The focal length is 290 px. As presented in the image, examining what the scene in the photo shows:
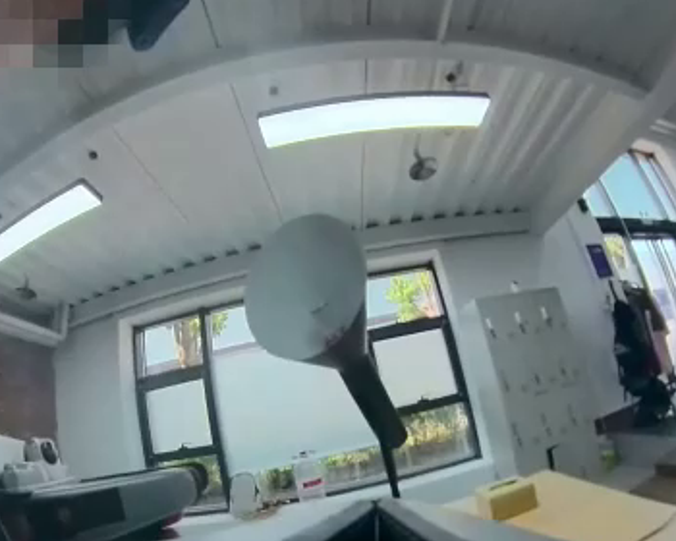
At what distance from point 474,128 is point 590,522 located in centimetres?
238.6

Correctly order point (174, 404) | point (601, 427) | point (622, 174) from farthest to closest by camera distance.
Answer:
point (622, 174)
point (174, 404)
point (601, 427)

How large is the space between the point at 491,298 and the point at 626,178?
4052 millimetres

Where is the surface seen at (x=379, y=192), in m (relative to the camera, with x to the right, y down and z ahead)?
(0.346, -0.683, 2.580)

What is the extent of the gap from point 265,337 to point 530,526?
2.679ft

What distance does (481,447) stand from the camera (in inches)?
87.56

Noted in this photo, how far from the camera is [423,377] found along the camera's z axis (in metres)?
2.693

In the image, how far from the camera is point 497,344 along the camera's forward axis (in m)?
2.052

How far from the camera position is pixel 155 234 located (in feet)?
7.988

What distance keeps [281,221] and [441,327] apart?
1893 millimetres

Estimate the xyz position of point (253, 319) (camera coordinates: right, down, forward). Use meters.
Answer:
(-0.087, 0.048, 0.298)

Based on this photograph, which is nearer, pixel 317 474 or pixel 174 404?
pixel 317 474

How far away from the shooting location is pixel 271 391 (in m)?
2.729

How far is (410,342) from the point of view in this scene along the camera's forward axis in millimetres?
2865

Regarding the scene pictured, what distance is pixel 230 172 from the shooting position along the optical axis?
82.56 inches

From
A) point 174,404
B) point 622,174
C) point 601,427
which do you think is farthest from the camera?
point 622,174

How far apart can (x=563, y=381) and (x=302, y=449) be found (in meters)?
2.470

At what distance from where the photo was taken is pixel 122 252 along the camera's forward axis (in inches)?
97.81

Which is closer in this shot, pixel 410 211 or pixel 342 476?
pixel 342 476

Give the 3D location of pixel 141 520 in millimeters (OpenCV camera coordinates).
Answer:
(-118, 128, 111)

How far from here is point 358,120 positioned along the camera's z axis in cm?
150.4

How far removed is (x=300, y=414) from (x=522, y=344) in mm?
2146

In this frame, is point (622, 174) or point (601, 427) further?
point (622, 174)
